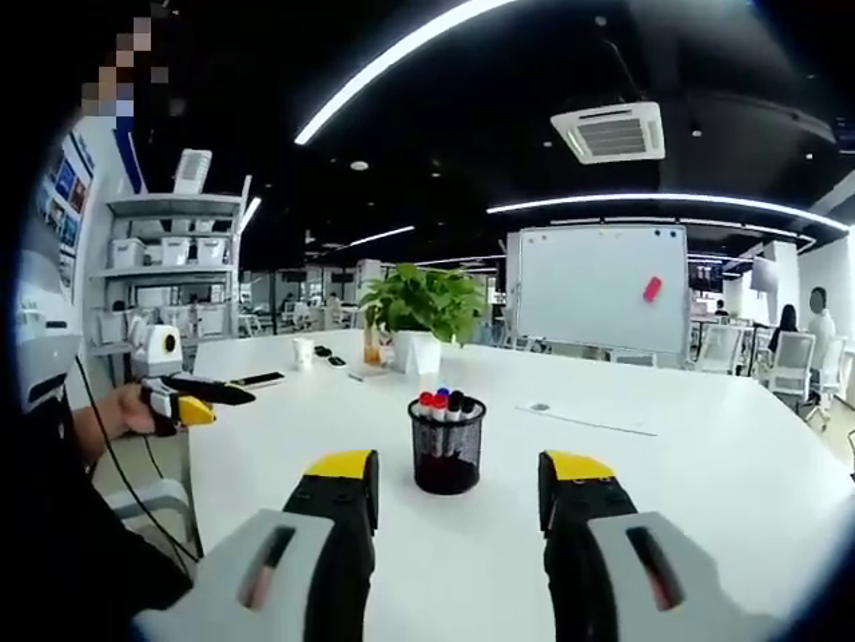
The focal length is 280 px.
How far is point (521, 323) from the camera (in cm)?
148.5
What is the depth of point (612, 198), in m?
3.18
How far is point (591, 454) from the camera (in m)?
0.35
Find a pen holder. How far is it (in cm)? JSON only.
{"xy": [446, 447], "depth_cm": 28.1}
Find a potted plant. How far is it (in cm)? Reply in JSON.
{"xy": [425, 308], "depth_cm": 75.2}
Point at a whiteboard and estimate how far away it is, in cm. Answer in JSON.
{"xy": [585, 274], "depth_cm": 123.7}
